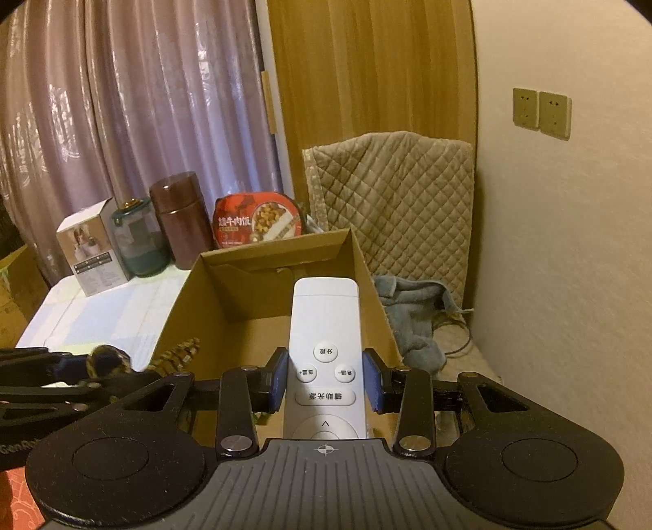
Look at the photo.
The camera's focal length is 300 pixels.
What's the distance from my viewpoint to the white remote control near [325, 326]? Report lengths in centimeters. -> I'd estimate 15.1cm.
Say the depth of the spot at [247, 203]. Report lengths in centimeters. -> Roughly 58.1cm.
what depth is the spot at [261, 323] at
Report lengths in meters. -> Its depth is about 0.452m.
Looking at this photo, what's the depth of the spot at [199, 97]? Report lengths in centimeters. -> Depth: 112.7cm.
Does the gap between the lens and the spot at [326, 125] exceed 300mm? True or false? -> True.
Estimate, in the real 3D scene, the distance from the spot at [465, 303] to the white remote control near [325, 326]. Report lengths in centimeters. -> Approximately 92.4cm.
